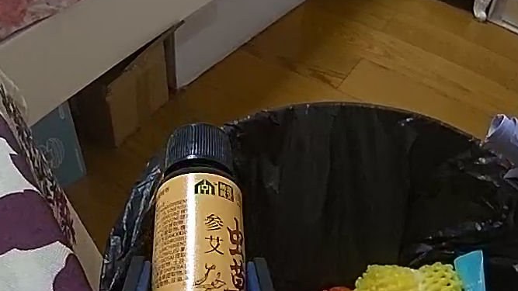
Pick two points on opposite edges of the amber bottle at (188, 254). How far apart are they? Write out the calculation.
Actual span ≈ 2.3 cm
Opposite edges: (151, 254), (245, 254)
Apparent span = 245 - 151 = 94 px
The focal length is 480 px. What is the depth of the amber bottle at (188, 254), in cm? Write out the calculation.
Distance = focal length * actual span / apparent span = 480 * 2.3 / 94 = 11.7 cm
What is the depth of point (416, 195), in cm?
30.6
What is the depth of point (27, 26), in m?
0.653
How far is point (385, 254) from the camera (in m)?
0.314
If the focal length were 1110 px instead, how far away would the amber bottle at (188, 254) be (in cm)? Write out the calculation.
Distance = focal length * actual span / apparent span = 1110 * 2.3 / 94 = 27.2 cm
